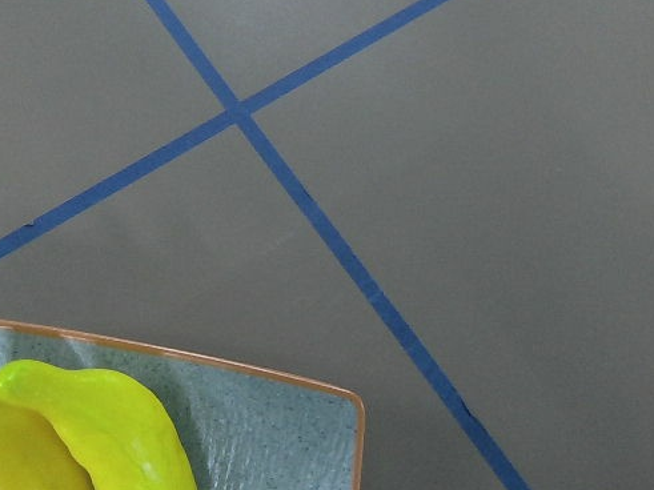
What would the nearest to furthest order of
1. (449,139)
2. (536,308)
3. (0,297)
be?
(0,297)
(536,308)
(449,139)

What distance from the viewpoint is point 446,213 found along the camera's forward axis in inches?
14.55

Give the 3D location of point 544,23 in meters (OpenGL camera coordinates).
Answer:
(0.145, 0.149, -0.420)

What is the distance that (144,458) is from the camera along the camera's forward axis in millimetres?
236

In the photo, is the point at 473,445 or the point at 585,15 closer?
the point at 473,445

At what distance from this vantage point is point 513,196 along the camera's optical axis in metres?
0.378

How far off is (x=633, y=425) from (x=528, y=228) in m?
0.122

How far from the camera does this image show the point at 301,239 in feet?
1.161

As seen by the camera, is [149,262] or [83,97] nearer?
[149,262]

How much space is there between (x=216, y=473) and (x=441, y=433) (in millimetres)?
128

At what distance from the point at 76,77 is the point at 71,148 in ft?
0.154

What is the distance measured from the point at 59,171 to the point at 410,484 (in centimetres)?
25.8

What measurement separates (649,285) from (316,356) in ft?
0.662

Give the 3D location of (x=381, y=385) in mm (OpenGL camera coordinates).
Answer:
(29, -76, -335)

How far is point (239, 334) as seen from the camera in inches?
13.13

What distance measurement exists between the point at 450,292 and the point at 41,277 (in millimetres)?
227

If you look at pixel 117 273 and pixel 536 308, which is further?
pixel 536 308

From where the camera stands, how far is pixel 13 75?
361 millimetres

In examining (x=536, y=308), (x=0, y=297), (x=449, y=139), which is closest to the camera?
(x=0, y=297)

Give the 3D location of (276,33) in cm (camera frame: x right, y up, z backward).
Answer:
(-3.2, 13.5, -39.2)

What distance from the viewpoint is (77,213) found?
34.1 cm

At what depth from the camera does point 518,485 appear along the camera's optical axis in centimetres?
32.9

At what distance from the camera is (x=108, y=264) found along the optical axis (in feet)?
1.100
